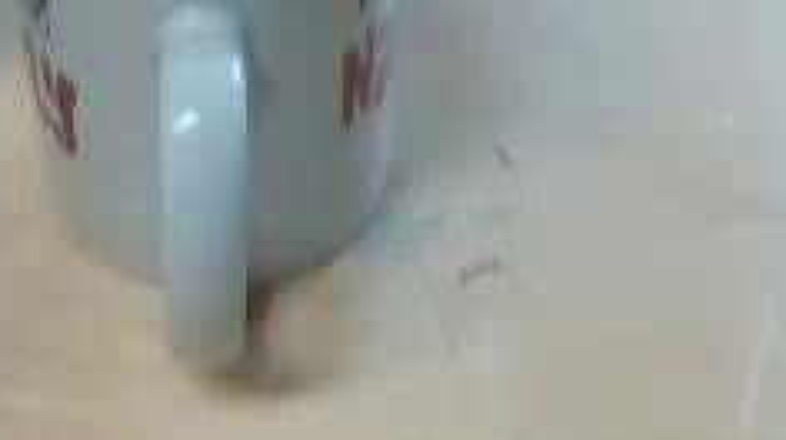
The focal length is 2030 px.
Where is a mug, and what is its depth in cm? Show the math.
Location: (204, 21)
Opposite edges: (21, 40), (391, 40)
Size in the image = 391 - 21 = 370 px
Physical size ~ 7.6 cm
Distance = focal length * physical size / size in the image = 2030 * 7.6 / 370 = 41.7 cm
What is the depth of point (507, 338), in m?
0.43
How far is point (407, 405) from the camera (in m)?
0.42
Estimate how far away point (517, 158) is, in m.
0.47
